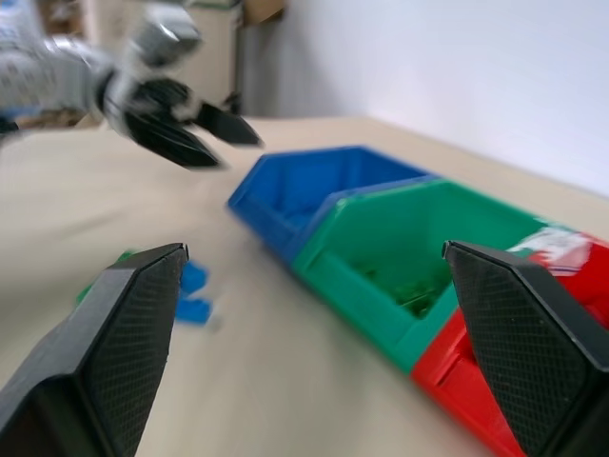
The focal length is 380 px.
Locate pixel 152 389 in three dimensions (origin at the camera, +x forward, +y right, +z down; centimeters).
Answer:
(7.6, -3.0, 3.4)

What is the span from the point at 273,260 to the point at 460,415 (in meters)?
0.191

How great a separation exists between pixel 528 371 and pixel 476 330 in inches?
0.76

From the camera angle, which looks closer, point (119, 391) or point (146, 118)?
point (119, 391)

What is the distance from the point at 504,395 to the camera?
76 millimetres

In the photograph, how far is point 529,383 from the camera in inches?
2.66

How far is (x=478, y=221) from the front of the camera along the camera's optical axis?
0.318 meters

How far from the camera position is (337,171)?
42.1 cm

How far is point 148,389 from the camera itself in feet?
0.244

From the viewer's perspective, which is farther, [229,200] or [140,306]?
[229,200]

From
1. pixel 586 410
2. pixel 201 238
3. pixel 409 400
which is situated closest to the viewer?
pixel 586 410

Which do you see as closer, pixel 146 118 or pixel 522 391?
pixel 522 391

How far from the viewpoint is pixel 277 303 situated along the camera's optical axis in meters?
0.282

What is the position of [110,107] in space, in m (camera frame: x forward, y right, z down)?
(0.302, -0.152, -0.096)

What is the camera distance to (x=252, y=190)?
14.25 inches

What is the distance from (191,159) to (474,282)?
0.242 m

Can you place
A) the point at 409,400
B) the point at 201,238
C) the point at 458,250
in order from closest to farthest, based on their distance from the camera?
the point at 458,250 < the point at 409,400 < the point at 201,238

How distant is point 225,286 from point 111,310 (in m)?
0.237

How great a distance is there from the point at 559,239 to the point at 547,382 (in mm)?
236

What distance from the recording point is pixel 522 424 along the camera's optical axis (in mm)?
70

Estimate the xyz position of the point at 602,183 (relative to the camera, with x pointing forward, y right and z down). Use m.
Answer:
(0.574, 0.470, -0.065)

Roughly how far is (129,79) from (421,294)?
28.4 cm

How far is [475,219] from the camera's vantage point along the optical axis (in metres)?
0.320
